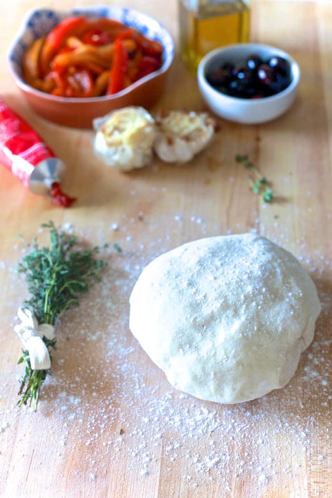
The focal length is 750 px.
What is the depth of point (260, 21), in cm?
95.5
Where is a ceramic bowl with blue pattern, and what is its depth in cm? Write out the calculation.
Location: (90, 104)
Edge pixels: (9, 68), (170, 63)
Span in the image = √((170 − 9)² + (68 − 63)²) = 161 px
Physical span ≈ 18.0 cm
Distance = focal length × physical span ÷ span in the image = 750 × 18.0 ÷ 161 = 83.9 cm
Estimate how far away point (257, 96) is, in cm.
81.4
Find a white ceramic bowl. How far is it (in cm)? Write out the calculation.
Location: (245, 105)
Edge pixels: (198, 72), (293, 99)
Span in the image = √((293 − 198)² + (99 − 72)²) = 99 px
Physical span ≈ 10.8 cm
Distance = focal length × physical span ÷ span in the image = 750 × 10.8 ÷ 99 = 81.8 cm
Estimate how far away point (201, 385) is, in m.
0.641
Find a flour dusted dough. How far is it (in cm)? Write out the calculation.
Location: (225, 316)
Edge pixels: (131, 314), (316, 317)
Span in the image = √((316 − 131)² + (317 − 314)²) = 185 px
Physical span ≈ 16.0 cm
Distance = focal length × physical span ÷ span in the image = 750 × 16.0 ÷ 185 = 64.9 cm
